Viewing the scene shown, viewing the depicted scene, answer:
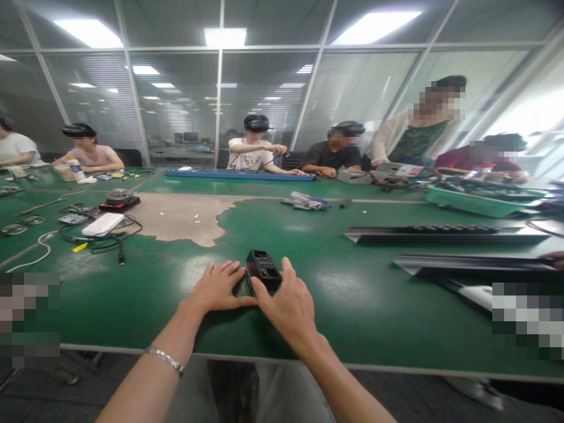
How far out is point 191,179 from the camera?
1.278 metres

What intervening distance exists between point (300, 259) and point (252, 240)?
15.6 centimetres

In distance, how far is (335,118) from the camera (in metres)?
7.921

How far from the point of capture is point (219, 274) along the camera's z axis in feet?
1.295

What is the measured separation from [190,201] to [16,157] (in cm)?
278.6

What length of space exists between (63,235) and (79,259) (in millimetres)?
183

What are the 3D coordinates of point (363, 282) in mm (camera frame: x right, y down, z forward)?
(184, 234, 565)

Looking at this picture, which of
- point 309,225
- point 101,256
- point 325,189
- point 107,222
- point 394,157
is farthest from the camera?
point 394,157

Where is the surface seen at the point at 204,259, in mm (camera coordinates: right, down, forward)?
(-204, 174, 463)

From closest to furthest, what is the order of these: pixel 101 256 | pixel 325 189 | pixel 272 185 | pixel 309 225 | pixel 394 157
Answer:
pixel 101 256
pixel 309 225
pixel 272 185
pixel 325 189
pixel 394 157

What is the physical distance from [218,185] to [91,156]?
1770 mm

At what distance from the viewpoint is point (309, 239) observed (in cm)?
70.3

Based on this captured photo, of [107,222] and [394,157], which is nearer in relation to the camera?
[107,222]

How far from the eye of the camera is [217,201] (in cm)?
89.0

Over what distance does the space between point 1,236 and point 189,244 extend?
65.2 cm

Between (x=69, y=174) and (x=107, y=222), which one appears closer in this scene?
(x=107, y=222)

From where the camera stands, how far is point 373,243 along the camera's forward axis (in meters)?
0.763

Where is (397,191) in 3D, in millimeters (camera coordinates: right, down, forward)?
(719, -183, 1632)

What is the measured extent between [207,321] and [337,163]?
7.728ft

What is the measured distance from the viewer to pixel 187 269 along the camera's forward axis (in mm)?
413

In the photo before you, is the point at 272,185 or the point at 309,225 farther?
the point at 272,185

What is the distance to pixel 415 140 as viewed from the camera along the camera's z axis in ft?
7.232

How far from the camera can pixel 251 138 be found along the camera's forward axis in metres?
1.615
